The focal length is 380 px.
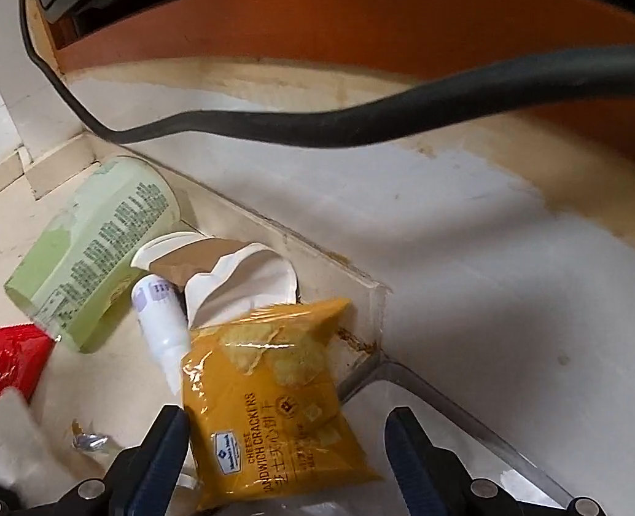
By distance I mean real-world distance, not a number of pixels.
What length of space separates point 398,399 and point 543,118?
5.56 inches

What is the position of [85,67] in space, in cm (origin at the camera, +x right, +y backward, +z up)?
(-19.9, -26.1, 18.2)

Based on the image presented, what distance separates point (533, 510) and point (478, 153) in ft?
0.313

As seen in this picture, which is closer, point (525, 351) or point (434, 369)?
point (525, 351)

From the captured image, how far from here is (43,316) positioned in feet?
0.543

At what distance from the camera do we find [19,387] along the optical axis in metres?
0.169

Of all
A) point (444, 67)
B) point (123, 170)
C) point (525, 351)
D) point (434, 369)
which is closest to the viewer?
point (444, 67)

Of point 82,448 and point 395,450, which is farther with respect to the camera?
point 82,448

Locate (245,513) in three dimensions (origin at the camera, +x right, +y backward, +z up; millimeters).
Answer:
(-29, -134, -110)

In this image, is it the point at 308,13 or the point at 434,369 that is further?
the point at 434,369

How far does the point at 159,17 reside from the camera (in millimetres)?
147

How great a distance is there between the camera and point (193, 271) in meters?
0.196

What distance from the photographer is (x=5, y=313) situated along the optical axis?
237 millimetres

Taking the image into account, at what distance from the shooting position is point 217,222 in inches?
9.58

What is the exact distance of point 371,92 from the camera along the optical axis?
0.370 ft

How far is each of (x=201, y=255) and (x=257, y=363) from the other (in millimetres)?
89

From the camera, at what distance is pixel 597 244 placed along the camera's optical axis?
0.273ft

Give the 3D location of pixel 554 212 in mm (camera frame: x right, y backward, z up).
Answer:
(66, -90, 15)

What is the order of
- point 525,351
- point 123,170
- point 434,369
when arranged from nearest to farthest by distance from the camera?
point 525,351
point 434,369
point 123,170

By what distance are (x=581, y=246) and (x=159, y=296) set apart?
0.193m

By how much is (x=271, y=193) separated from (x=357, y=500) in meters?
0.150

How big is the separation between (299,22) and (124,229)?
0.544ft

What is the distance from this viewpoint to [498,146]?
0.093 meters
